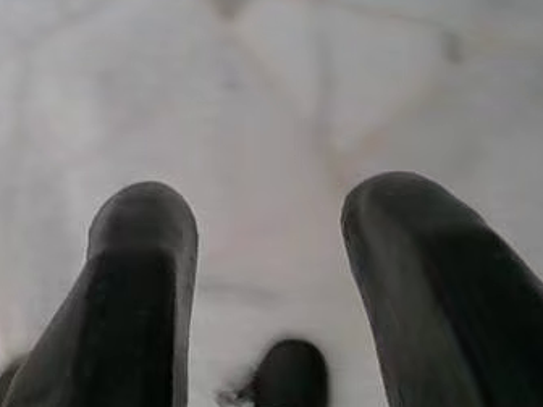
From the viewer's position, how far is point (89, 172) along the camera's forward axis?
0.683 meters

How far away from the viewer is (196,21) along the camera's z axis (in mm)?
689

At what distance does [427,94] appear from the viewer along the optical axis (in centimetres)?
66.9

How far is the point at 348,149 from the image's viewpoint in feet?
2.171

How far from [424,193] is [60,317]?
5.4 centimetres

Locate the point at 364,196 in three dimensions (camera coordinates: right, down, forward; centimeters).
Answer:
(1.4, -0.1, 10.7)

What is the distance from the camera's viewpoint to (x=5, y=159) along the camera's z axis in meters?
0.697

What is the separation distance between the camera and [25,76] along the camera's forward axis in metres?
0.711

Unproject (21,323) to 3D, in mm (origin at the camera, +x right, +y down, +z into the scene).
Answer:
(-267, 130, 671)

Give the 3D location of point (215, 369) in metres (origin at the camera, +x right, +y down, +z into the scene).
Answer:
(-0.057, 0.164, 0.647)

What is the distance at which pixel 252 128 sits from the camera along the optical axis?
67.1cm

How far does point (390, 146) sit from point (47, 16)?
408 mm

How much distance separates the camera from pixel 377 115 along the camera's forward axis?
66.5 cm

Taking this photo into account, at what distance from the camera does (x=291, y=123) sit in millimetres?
669
